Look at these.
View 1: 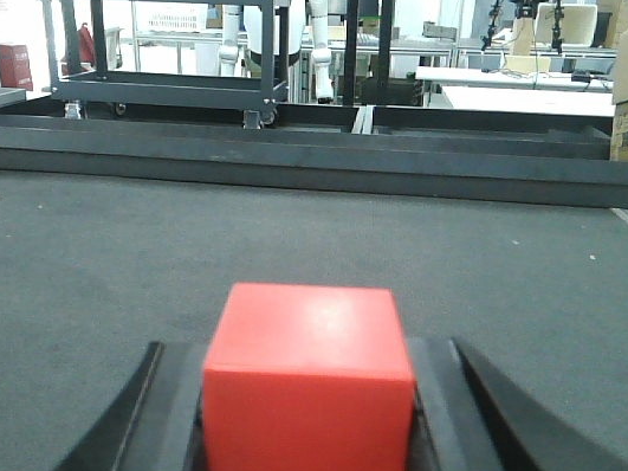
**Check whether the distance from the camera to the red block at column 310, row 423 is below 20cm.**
Yep.

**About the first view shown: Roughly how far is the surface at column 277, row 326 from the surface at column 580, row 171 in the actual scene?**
92.8cm.

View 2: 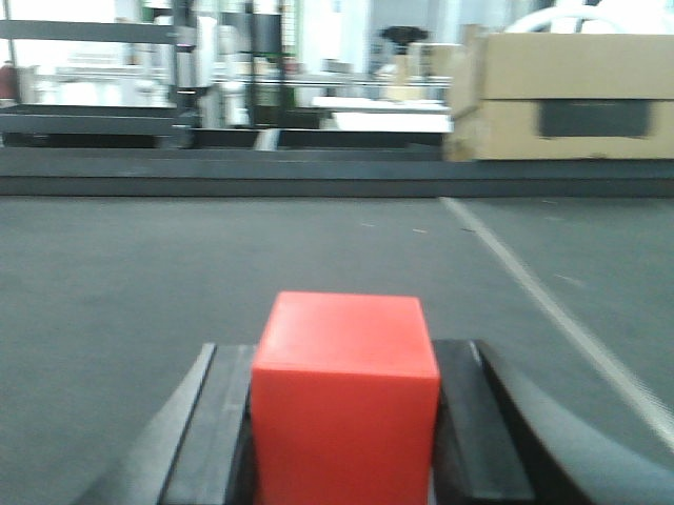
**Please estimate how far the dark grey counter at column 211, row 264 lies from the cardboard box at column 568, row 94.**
74.9cm.

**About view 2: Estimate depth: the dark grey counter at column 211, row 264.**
76.9cm.

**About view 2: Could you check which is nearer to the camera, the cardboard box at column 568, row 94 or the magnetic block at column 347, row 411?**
The magnetic block.

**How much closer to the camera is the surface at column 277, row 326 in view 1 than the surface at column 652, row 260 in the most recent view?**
71.2cm.

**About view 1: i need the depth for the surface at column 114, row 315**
59.6cm.

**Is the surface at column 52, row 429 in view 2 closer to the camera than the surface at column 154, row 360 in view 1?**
Nope.

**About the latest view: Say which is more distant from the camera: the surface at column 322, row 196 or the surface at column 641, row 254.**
The surface at column 322, row 196.

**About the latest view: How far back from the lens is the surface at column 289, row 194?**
105.0cm.

